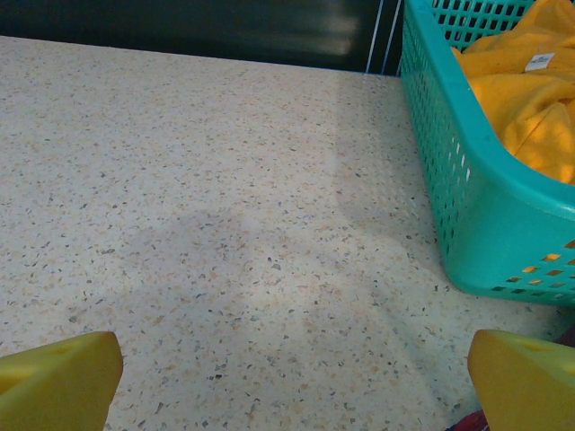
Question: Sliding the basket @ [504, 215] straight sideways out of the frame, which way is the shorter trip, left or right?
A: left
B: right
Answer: B

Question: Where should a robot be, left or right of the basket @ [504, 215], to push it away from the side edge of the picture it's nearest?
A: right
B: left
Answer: A

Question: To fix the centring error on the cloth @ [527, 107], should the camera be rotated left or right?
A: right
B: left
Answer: A

